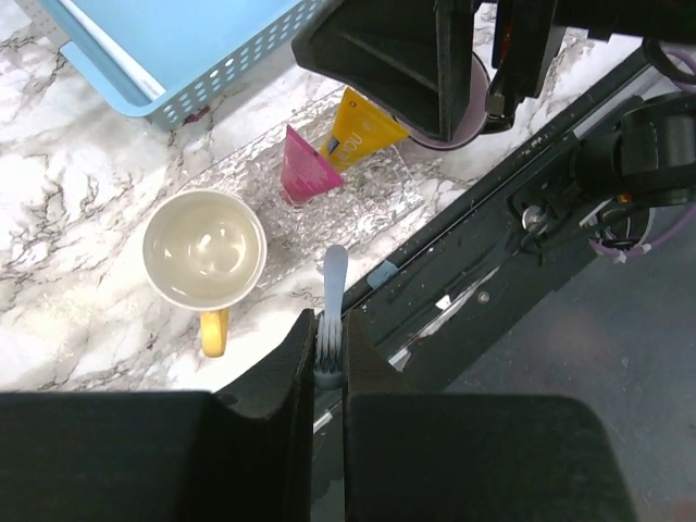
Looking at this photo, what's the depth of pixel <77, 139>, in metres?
It's about 0.353 m away.
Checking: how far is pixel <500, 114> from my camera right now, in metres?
0.145 m or so.
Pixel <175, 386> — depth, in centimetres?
37.8 cm, roughly.
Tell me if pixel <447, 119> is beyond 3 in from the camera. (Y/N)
Y
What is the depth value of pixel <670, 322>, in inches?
19.4 in, roughly.
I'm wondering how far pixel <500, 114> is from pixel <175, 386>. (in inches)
Close to 13.8 in.
